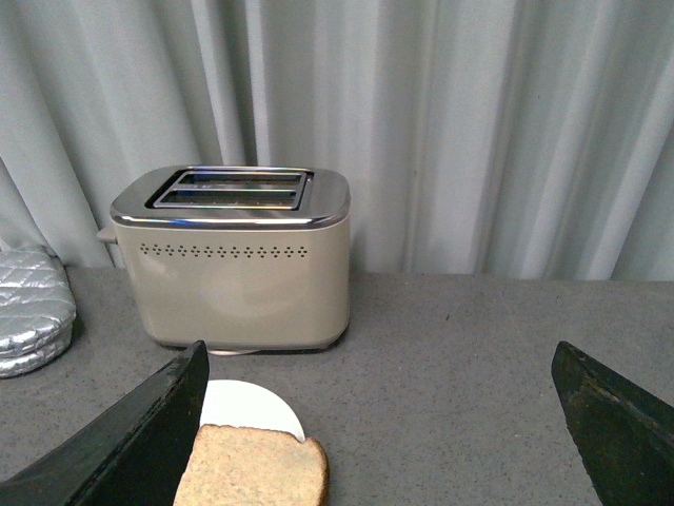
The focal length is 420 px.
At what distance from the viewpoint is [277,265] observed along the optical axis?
1.386ft

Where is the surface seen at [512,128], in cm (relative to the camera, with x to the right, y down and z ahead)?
(23.9, -17.8, 57.1)

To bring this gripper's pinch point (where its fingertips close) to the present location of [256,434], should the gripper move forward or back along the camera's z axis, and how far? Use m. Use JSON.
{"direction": "forward", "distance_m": 0.279}

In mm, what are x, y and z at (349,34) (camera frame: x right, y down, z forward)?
(14, -279, 520)

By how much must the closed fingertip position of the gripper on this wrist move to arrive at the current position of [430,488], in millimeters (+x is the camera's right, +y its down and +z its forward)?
(71, 175, 256)

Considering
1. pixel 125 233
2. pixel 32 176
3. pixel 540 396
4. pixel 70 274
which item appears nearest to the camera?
pixel 125 233

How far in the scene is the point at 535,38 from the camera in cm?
51.3

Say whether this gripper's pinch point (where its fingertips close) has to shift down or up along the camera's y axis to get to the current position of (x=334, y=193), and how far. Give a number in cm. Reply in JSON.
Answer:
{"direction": "up", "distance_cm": 9.3}

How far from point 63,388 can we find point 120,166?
314 millimetres

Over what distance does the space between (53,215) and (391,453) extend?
1.878 feet

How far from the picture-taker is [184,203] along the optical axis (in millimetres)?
427

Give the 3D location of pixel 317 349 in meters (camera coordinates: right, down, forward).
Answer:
(-0.024, 0.110, 0.506)

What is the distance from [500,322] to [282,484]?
0.352 m

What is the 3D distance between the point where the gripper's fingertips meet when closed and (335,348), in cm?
41.5

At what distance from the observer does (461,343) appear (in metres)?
0.515

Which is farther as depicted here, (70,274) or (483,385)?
(70,274)

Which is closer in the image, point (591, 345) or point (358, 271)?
point (591, 345)

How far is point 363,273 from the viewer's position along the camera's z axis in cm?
65.6

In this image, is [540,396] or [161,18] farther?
[161,18]

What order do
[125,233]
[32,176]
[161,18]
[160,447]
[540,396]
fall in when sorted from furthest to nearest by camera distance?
[32,176]
[161,18]
[540,396]
[125,233]
[160,447]

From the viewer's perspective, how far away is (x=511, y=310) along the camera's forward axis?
57.2cm

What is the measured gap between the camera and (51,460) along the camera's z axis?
0.063 m

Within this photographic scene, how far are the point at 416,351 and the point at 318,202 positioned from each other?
0.215 meters

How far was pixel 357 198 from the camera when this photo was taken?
0.620 m

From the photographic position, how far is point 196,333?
1.566 ft

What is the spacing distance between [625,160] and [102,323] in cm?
73.5

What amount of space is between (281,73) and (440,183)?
0.271 meters
